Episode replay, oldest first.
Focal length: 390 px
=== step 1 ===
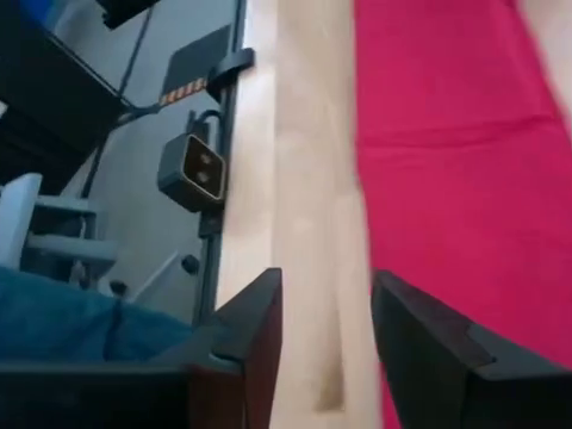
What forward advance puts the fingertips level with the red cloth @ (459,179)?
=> About 0.124m
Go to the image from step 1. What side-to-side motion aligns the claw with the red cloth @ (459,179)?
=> 0.086m right
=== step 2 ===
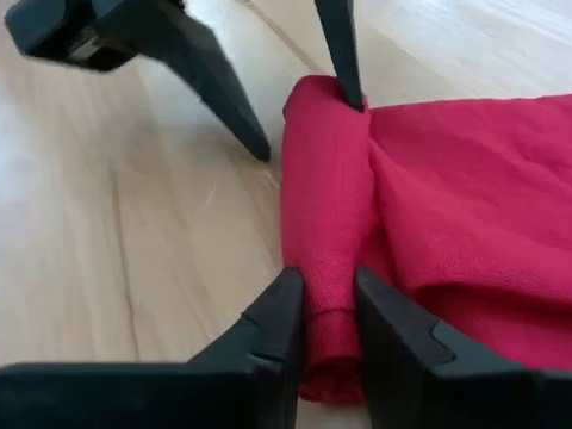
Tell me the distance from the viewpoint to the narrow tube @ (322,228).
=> About 0.114m
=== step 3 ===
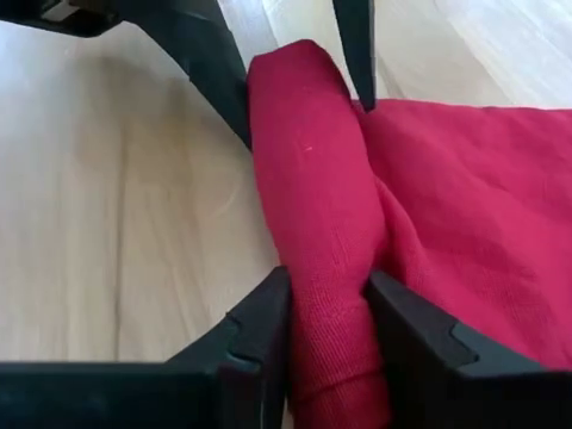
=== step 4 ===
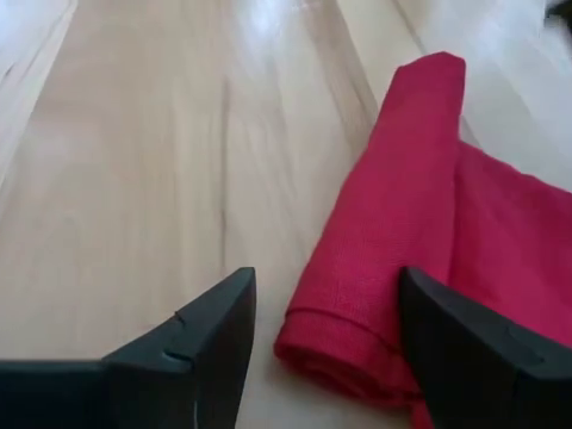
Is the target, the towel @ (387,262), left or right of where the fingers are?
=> Right
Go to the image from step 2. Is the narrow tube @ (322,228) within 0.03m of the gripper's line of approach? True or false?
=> True
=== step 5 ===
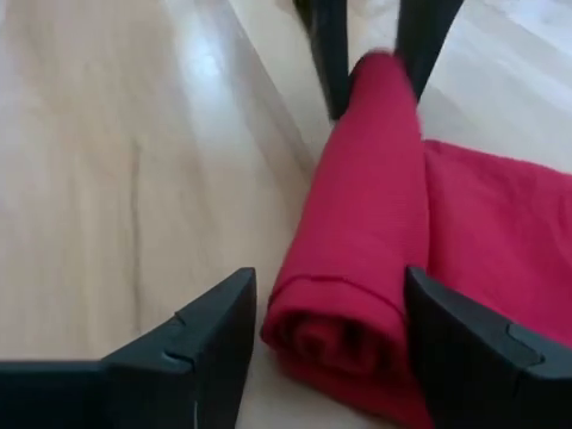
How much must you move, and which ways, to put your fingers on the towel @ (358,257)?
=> 0.005m right, 0.013m up, 0.011m back
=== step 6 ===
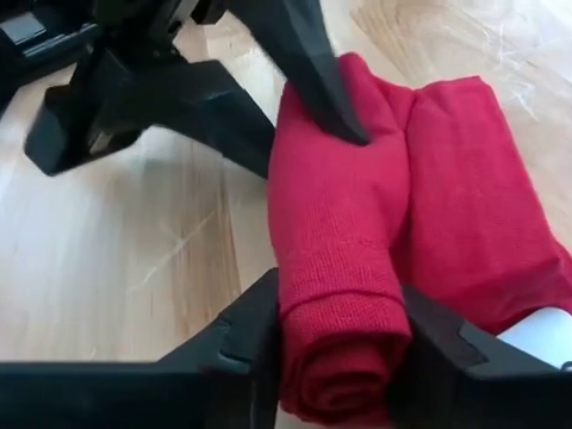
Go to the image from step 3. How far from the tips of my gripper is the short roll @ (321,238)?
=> About 0.017m
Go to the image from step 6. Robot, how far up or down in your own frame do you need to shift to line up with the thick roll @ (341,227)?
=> 0.024m up
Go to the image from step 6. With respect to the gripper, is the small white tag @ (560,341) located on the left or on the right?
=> Right
